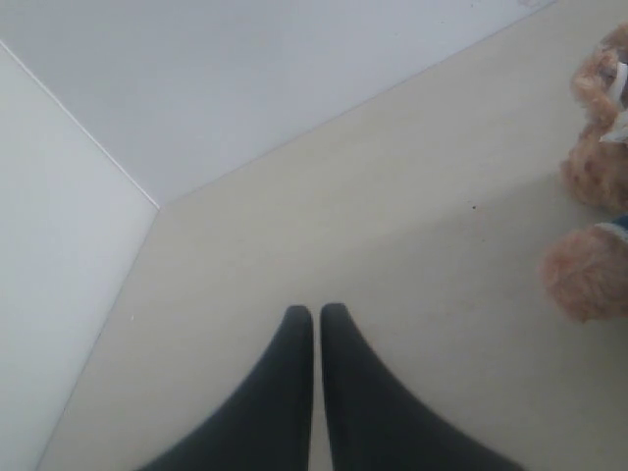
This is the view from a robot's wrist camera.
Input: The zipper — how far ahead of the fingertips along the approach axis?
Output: no zipper in view
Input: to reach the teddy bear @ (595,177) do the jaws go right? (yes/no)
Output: yes
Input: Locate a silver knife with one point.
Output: silver knife not visible
